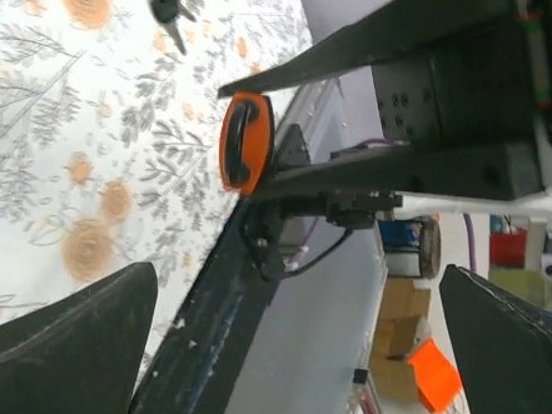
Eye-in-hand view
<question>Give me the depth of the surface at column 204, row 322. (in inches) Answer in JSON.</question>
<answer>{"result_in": 18.1}</answer>
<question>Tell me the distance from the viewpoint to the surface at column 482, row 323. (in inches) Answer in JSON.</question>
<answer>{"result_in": 4.5}</answer>
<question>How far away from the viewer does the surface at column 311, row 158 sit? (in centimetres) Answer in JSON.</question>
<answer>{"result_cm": 70.2}</answer>
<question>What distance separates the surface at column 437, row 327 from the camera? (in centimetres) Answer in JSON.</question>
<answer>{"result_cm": 260.0}</answer>
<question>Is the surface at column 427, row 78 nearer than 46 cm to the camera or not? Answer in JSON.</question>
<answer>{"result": true}</answer>
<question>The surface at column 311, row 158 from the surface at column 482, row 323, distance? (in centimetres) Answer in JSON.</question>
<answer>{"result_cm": 59.6}</answer>
